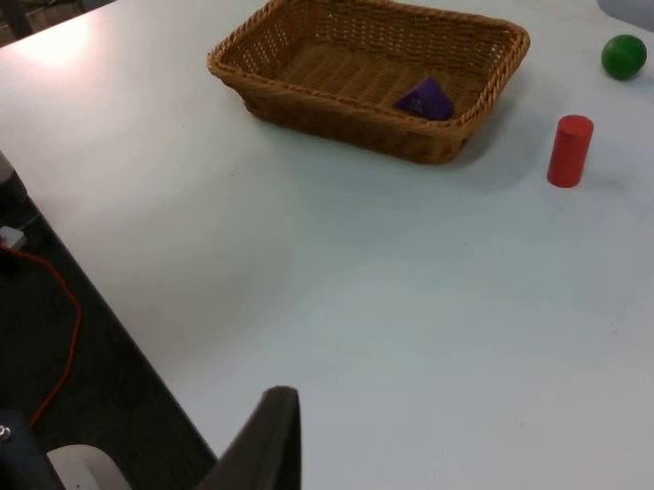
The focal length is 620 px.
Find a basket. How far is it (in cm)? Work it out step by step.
Location: (338, 116)
Endpoints: (213, 50), (498, 97)
Size in pixels = √((498 − 213)² + (97 − 50)²) = 289 px
Actual size ≈ 30.3 cm
Distance = focal length × actual size ÷ size in pixels = 620 × 30.3 ÷ 289 = 65.0 cm
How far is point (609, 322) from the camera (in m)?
0.466
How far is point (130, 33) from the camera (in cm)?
83.6
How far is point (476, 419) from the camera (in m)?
0.423
